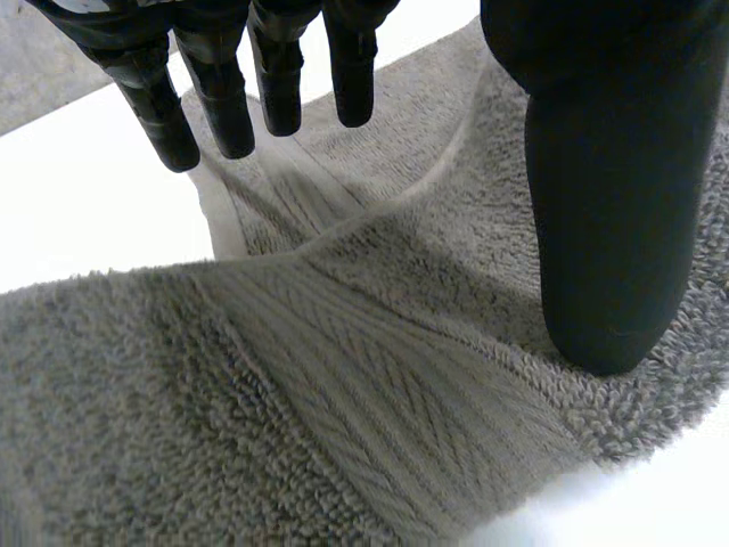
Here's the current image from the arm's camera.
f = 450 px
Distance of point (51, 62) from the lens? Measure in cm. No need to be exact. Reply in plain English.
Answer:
Depth: 52 cm.
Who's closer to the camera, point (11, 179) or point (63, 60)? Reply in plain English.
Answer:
The closer one is point (11, 179).
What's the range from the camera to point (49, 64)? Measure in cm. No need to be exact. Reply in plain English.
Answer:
Maybe 52 cm.
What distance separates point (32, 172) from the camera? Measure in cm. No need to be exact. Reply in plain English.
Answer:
It's roughly 42 cm from the lens.
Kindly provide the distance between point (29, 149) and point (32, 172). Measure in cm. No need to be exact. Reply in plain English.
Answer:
roughly 6 cm
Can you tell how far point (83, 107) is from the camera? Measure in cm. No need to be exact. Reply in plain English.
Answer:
I'd estimate 51 cm.
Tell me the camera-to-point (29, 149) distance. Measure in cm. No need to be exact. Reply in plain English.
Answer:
Close to 46 cm.
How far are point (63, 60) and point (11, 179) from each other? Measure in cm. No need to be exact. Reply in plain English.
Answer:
Approximately 20 cm.
